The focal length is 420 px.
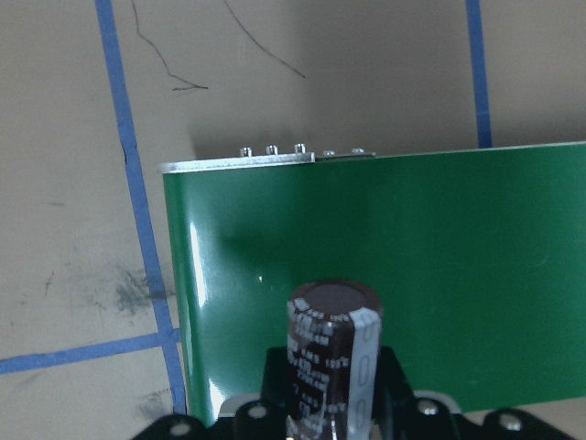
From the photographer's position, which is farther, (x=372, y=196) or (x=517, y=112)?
(x=517, y=112)

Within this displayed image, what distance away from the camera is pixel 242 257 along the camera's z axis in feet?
0.739

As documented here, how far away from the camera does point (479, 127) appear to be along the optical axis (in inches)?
11.72

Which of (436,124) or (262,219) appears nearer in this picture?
(262,219)

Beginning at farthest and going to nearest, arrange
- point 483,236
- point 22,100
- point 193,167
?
point 22,100 > point 483,236 > point 193,167

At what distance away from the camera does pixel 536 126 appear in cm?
30.2

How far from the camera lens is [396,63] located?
288mm

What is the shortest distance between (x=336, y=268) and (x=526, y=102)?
191 mm

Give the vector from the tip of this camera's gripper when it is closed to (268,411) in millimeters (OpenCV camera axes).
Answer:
(-19, -7, -47)

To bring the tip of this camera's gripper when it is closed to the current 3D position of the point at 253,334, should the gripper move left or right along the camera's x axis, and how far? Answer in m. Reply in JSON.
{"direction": "left", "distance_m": 0.036}

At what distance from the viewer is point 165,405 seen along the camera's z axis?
30.2 cm

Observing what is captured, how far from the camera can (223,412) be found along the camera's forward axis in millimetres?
120

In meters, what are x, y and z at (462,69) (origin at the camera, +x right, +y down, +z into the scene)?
(0.114, -0.103, 0.292)

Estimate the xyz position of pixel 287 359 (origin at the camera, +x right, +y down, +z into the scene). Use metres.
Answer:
(-0.003, 0.047, 0.142)

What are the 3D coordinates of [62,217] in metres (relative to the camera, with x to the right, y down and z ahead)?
(-0.156, -0.001, 0.281)

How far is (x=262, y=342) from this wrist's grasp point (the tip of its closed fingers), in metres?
0.078

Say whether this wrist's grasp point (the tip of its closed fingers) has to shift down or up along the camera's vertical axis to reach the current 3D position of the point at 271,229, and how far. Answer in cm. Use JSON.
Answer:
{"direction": "up", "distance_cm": 5.3}

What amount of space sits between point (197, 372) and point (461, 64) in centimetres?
26.0

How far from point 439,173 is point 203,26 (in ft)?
0.577

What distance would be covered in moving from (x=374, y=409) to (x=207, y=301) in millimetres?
111

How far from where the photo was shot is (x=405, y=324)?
238 mm

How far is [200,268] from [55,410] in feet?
0.580

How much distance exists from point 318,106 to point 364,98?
33 millimetres

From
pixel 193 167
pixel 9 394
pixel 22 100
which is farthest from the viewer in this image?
pixel 9 394

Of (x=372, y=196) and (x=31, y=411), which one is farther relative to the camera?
(x=31, y=411)

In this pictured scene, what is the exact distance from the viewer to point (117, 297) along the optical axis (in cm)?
29.0

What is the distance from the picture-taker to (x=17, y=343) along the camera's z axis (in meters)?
0.288
